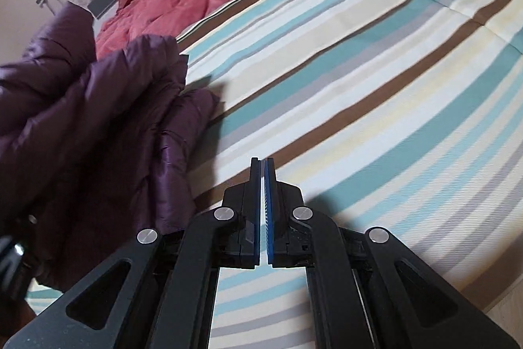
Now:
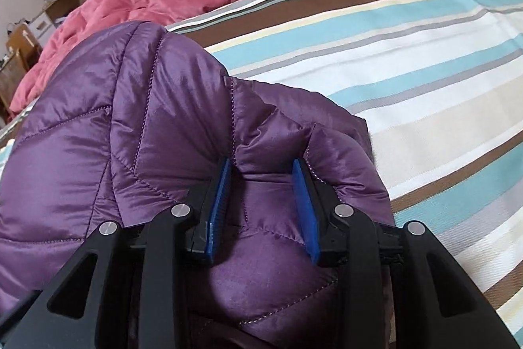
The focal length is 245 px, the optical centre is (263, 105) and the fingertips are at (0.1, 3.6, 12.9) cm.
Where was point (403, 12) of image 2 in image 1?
out of view
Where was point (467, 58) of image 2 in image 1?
[318, 6]
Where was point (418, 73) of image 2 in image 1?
[277, 30]
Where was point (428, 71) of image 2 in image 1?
[284, 26]
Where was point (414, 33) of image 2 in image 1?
[282, 7]
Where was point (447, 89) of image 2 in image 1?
[295, 30]
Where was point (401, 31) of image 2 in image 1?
[273, 10]
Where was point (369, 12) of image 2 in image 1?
[257, 6]
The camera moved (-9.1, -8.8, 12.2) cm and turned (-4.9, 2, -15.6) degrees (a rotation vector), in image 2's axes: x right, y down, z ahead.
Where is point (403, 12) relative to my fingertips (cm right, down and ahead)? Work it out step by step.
Same point in image 1: out of view, so can't triangulate
Estimated depth ≈ 22.3 cm
Right of the camera ≈ 15.3 cm
Down from the camera ≈ -10.2 cm
From the fingertips = (right, down, depth) - fingertips = (15.3, -10.2, 22.3) - (0.1, 3.6, 12.9) = (15.2, -13.8, 9.4) cm
Is that point where the fingertips would close? no
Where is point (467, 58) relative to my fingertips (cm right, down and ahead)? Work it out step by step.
Same point in image 1: (318, 6)
Lens distortion: too large to triangulate
Estimated depth ≈ 16.3 cm
Right of the camera ≈ 18.7 cm
Down from the camera ≈ -4.3 cm
From the fingertips = (right, down, depth) - fingertips = (18.7, -4.3, 16.3) - (0.1, 3.6, 12.9) = (18.6, -7.9, 3.4) cm
Is that point where the fingertips would close? no
